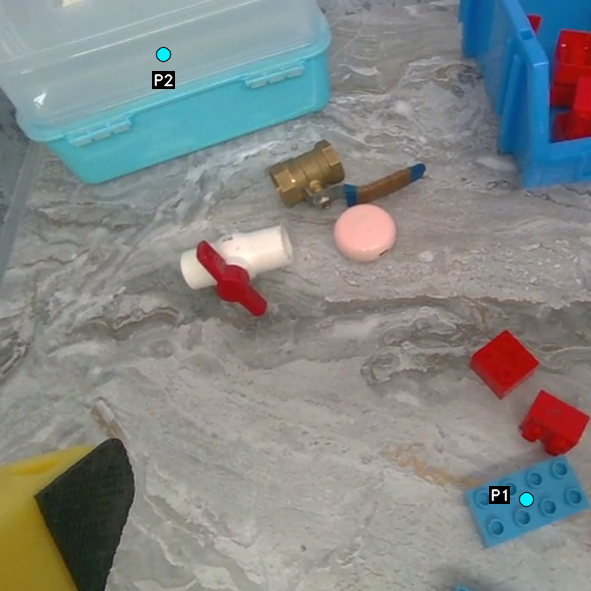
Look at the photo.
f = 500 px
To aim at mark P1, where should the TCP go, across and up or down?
92 millimeters right and 164 millimeters down
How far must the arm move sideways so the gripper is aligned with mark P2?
161 millimeters left
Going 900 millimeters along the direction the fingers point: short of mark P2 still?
nope
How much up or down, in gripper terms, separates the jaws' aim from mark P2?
67 millimeters up
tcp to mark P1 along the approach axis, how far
approx. 139 millimeters
